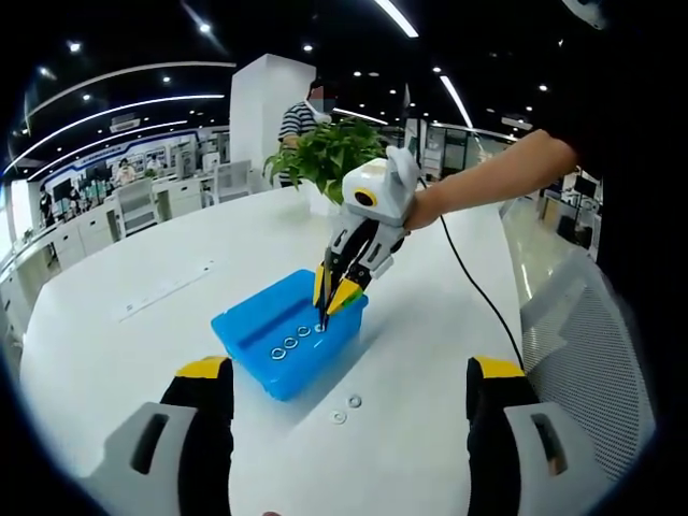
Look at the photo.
(1) am i right that the loose washers seen at (352, 403) is further from camera than the container seen at (253, 324)
Solution: nope
(2) From the camera's point of view, is the point at (387, 92) or the point at (270, 303) farther away?
Solution: point at (387, 92)
(3) What's the range from the camera to the point at (354, 430) in centimeters? Number only.
Solution: 17.5
(4) Less than 390 centimetres from the camera: is that where the point at (254, 74) is?
Solution: yep
(5) Give me the direct distance from the loose washers seen at (352, 403) to the container seen at (253, 324). I need it in centimeters. Number only.
Solution: 16.5
(6) What distance separates the point at (479, 261) from the camera in centimeters? Number only.
Solution: 50.8
